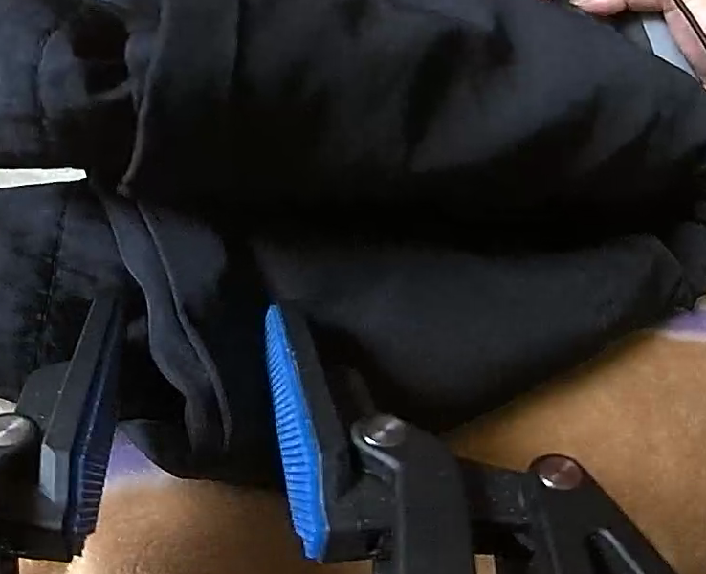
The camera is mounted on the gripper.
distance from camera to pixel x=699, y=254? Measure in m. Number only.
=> 0.203
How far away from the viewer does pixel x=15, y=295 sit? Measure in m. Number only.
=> 0.118
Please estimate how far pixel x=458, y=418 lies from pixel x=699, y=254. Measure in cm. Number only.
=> 12.8
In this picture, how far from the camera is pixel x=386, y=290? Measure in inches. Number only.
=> 5.6
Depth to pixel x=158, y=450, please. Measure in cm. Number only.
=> 11.5
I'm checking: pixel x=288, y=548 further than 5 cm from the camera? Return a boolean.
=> True
